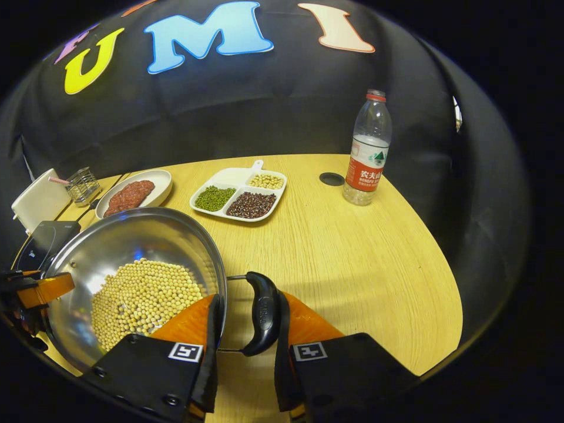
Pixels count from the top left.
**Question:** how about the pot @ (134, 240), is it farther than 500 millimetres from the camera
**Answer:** no

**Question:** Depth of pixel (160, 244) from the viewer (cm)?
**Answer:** 20.6

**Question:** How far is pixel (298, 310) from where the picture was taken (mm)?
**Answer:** 107

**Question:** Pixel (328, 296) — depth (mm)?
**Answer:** 192

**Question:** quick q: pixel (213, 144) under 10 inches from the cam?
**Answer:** no

